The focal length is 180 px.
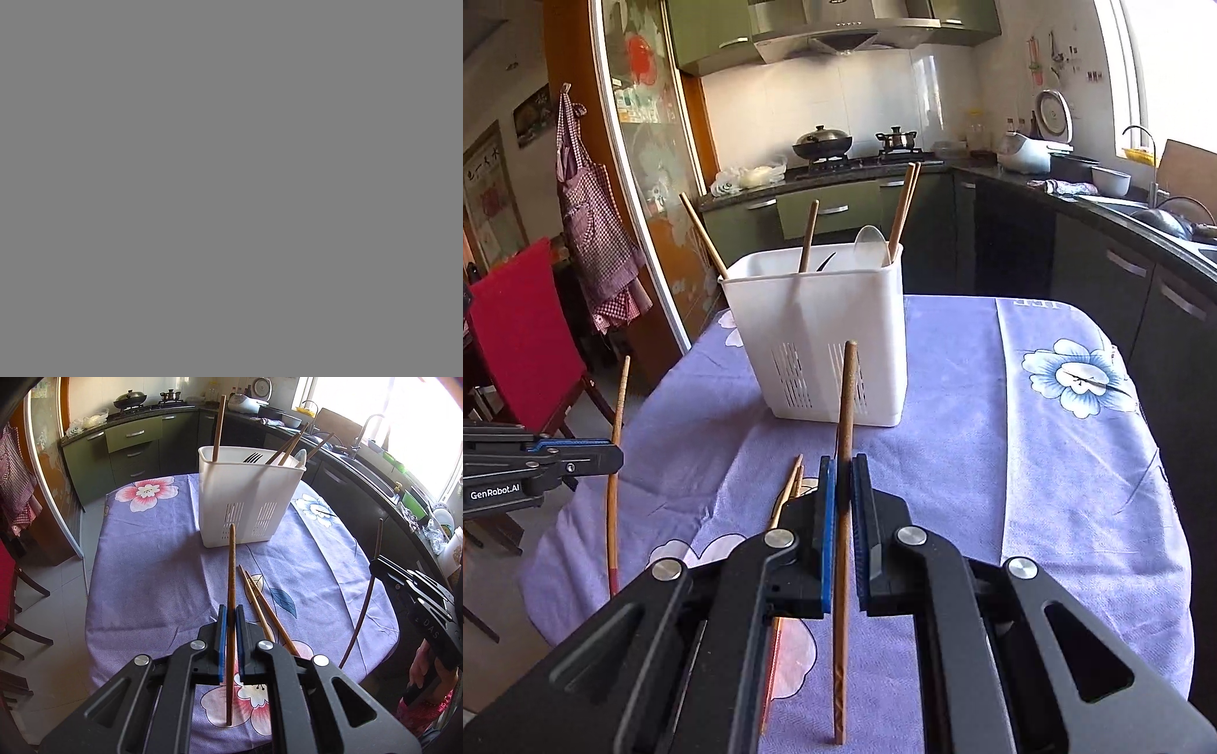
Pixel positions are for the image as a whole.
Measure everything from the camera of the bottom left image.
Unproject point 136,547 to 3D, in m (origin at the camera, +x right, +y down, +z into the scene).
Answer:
(-0.165, -0.034, 0.282)

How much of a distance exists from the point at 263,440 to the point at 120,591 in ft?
3.56

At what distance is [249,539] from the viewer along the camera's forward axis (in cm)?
31.0

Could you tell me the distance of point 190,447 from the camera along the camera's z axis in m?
1.44

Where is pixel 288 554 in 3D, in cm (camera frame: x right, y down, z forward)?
(10.8, -2.4, 32.0)

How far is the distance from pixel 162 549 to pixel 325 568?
12.02 inches

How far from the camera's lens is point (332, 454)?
651mm

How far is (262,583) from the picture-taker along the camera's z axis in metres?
0.28

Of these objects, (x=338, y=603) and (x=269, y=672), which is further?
(x=338, y=603)

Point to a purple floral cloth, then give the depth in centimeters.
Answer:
[145,556], 27.3 centimeters

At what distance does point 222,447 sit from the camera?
0.675ft

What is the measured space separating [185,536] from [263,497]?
6.03 inches

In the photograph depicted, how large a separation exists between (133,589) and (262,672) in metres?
0.24

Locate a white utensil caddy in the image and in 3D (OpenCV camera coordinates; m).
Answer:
(246,492), at (0.021, -0.096, 0.218)

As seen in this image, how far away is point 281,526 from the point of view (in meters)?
0.36

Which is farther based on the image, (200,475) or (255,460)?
(255,460)

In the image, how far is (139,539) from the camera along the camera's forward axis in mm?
292

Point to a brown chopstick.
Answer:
(231, 580)

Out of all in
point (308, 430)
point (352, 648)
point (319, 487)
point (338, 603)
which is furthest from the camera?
point (308, 430)

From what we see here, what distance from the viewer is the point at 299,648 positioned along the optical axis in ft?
0.73
